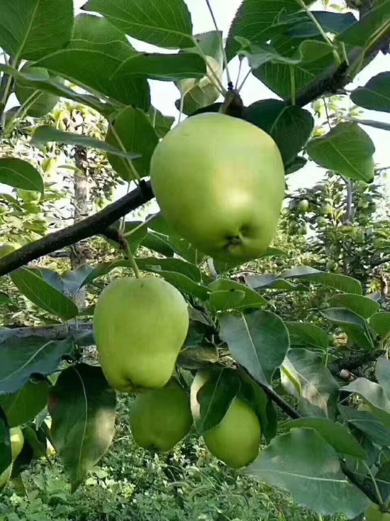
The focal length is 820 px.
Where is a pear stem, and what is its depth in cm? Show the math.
Position in the image: (132, 261)
Opposite edges: (126, 241), (139, 278)
Apparent size = sqrt((139 - 126)^2 + (278 - 241)^2) = 39 px
Physical size ≈ 2.9 cm
Depth = focal length * physical size / apparent size = 820 * 2.9 / 39 = 61.0 cm
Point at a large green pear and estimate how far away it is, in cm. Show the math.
Position in the image: (220, 185)
Opposite edges: (187, 118), (255, 257)
Apparent size = sqrt((255 - 187)^2 + (257 - 118)^2) = 155 px
Physical size ≈ 8.9 cm
Depth = focal length * physical size / apparent size = 820 * 8.9 / 155 = 47.1 cm
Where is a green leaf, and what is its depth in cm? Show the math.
Position in the image: (82, 419)
Opposite edges: (75, 489), (84, 364)
Apparent size = sqrt((84 - 75)^2 + (489 - 364)^2) = 125 px
Physical size ≈ 10.6 cm
Depth = focal length * physical size / apparent size = 820 * 10.6 / 125 = 69.5 cm
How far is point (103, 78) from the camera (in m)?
0.539
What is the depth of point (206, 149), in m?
0.469
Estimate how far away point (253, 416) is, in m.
0.732
